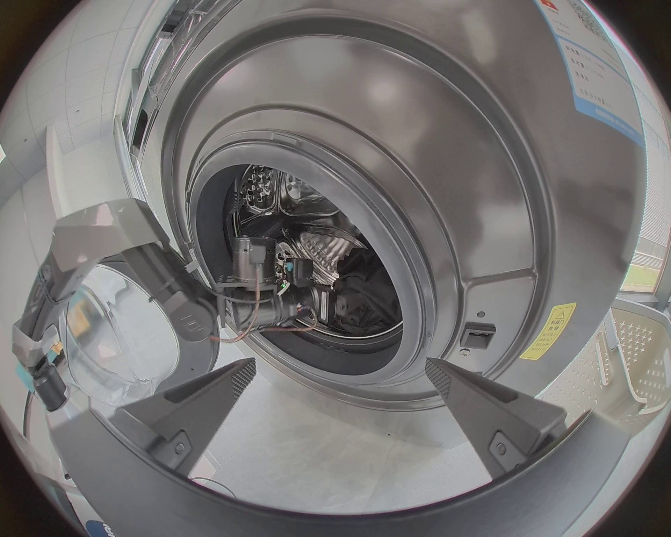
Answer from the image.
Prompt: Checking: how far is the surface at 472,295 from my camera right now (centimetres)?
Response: The surface at 472,295 sits about 9 cm away.

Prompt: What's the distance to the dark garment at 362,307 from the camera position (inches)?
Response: It's roughly 12 in from the lens.

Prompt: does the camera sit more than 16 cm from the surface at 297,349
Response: yes

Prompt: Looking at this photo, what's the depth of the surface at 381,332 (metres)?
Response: Close to 0.26 m.

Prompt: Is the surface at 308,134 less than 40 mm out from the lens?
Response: no

